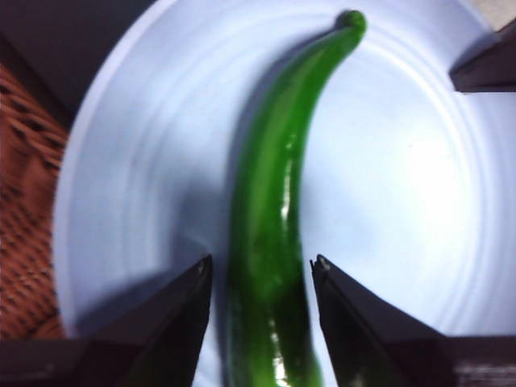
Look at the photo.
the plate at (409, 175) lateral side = right
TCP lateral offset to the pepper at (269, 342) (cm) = 0.2 to the right
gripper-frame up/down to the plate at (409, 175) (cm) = 1.5 up
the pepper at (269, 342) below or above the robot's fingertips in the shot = below
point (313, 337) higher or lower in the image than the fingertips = lower
